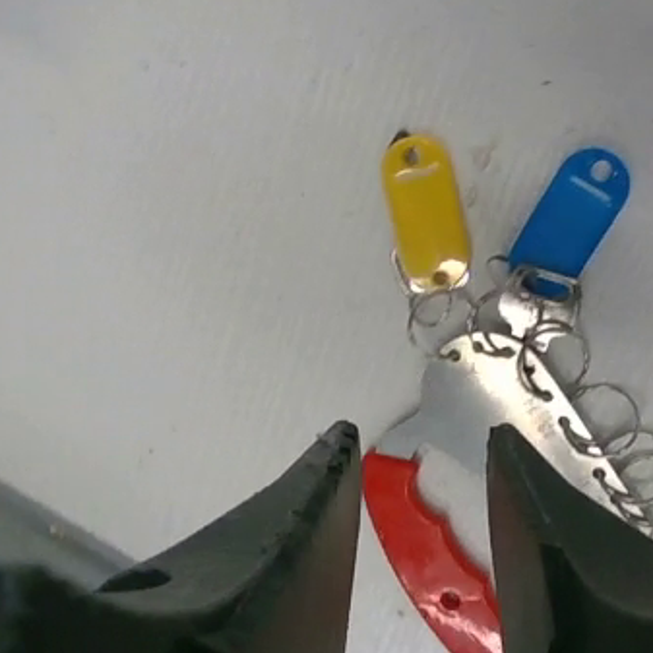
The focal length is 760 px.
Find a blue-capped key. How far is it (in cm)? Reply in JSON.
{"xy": [580, 202], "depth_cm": 22.6}
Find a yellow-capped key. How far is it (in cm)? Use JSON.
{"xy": [417, 171], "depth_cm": 23.9}
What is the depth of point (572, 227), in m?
0.23
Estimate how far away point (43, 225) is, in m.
0.28
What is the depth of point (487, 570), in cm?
26.5
